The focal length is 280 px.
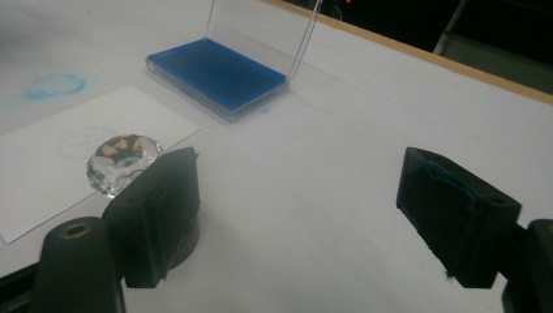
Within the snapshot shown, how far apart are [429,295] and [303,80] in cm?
25.1

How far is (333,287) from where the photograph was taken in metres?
0.166

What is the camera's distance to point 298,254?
17.8 cm

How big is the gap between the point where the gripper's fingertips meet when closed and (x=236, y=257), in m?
0.088

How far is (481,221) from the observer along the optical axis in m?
0.067

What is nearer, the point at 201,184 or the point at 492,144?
the point at 201,184

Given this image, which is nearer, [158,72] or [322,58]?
[158,72]

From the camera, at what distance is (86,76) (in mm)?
298

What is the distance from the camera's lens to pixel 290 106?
11.64 inches

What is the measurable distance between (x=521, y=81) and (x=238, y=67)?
1.679 m

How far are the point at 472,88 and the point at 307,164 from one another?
0.942ft

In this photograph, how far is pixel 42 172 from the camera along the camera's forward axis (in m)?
0.203

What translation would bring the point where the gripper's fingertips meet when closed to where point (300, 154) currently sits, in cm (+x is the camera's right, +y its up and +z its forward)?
(1.2, 0.8, 13.2)

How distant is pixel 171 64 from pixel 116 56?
85 millimetres

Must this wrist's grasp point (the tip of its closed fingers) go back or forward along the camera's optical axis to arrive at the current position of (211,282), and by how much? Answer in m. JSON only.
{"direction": "forward", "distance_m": 0.048}

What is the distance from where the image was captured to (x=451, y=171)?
0.079 m

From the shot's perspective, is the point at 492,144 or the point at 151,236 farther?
the point at 492,144

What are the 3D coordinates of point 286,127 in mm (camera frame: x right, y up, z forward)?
(10, 28, 270)

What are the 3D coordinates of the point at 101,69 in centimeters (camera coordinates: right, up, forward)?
(-19.2, 9.5, 30.9)

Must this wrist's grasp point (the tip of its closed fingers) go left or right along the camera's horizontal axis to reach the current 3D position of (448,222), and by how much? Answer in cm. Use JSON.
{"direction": "right", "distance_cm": 3.8}

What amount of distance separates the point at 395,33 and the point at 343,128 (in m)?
1.744

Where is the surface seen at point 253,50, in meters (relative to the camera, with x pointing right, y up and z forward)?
(-0.027, 0.128, 0.343)

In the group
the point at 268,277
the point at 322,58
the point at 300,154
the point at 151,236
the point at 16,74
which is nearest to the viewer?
the point at 151,236

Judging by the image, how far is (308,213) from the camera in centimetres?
20.2

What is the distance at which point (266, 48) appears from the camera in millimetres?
333

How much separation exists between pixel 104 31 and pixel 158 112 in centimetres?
20.7

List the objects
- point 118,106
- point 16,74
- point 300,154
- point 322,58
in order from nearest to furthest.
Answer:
point 300,154, point 118,106, point 16,74, point 322,58
